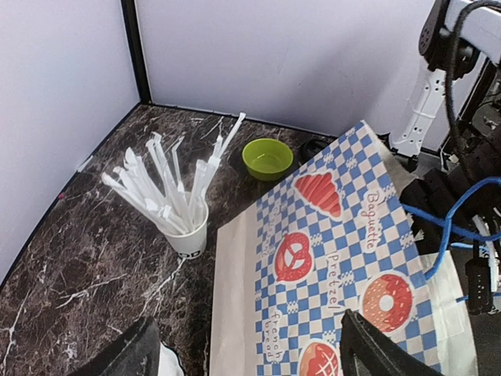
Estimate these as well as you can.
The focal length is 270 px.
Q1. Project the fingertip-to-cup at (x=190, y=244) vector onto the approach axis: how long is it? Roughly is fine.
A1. 295 millimeters

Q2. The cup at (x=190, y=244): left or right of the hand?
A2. Left

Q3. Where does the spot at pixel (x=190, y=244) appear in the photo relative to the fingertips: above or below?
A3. Above

